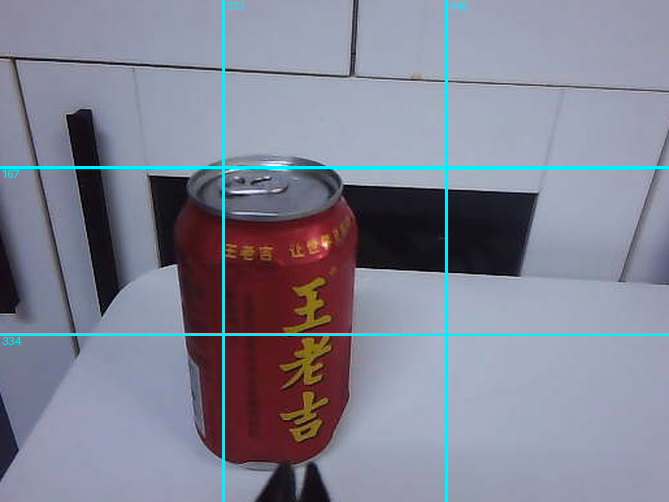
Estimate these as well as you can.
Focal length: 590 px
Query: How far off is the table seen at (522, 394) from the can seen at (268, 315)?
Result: The distance from the can seen at (268, 315) to the table seen at (522, 394) is 14.8 centimetres.
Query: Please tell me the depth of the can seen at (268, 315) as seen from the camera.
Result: The scene depth at the can seen at (268, 315) is 19.4 centimetres.
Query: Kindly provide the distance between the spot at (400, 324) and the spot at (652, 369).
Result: The distance of the spot at (400, 324) from the spot at (652, 369) is about 13.0 centimetres.
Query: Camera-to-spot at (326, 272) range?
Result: The range from the camera to the spot at (326, 272) is 19.6 centimetres.
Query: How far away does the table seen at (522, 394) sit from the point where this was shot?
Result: The camera sees the table seen at (522, 394) at a depth of 28.0 centimetres.
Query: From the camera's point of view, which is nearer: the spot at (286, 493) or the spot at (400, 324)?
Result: From the camera's viewpoint, the closer of the spot at (286, 493) and the spot at (400, 324) is the spot at (286, 493).
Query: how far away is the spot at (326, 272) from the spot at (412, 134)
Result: In the real scene, the spot at (412, 134) and the spot at (326, 272) are separated by 19.5 centimetres, point to point.
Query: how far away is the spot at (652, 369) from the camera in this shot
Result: In this image, the depth of the spot at (652, 369) is roughly 30.0 centimetres.
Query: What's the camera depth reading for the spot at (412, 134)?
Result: The z-distance from the camera to the spot at (412, 134) is 36.6 centimetres.
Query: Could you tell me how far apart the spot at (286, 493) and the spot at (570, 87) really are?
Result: The direct distance between the spot at (286, 493) and the spot at (570, 87) works out to 32.8 centimetres.
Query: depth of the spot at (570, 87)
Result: Measured from the camera, the spot at (570, 87) is 34.9 centimetres away.
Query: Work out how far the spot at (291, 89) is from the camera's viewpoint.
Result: From the viewpoint of this photo, the spot at (291, 89) is 35.5 centimetres away.
